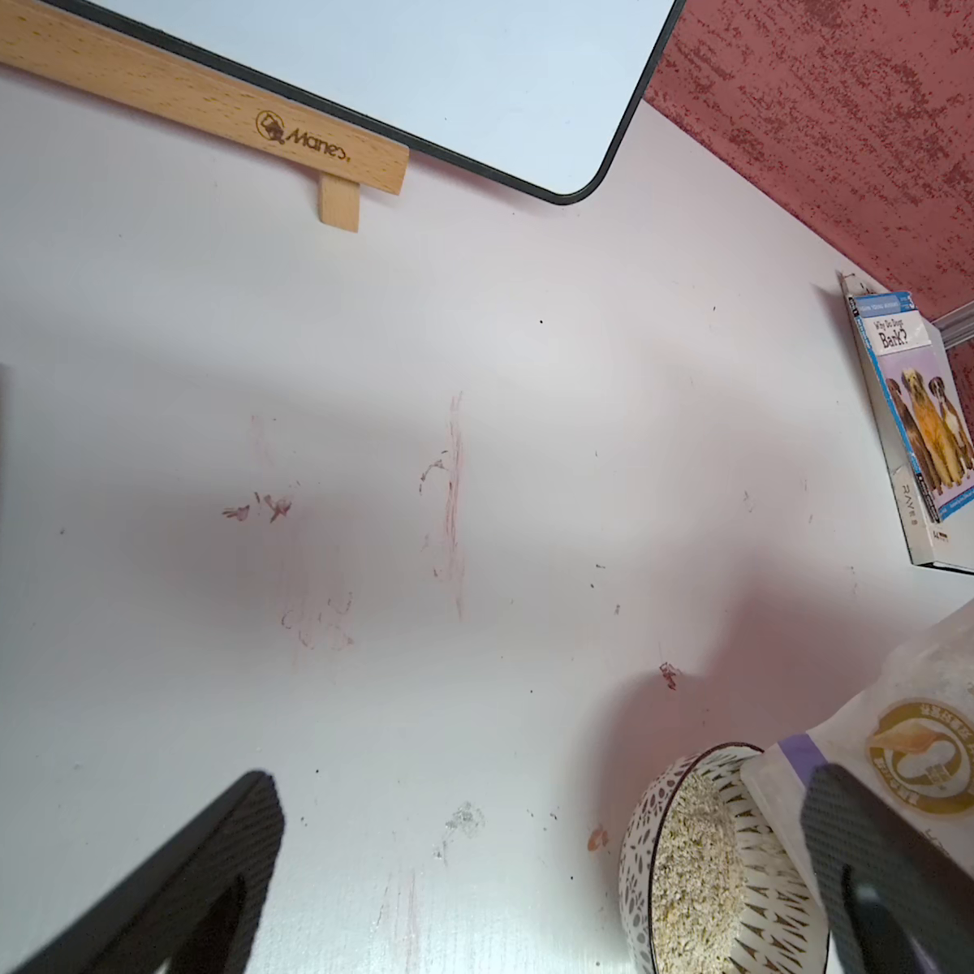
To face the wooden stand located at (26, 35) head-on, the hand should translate 7 inches to the left and 5 inches up.
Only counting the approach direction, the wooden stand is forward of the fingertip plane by 6 inches.
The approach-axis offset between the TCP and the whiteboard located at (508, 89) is 10 inches.
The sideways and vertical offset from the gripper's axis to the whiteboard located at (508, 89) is 1 inch to the left and 5 inches up.
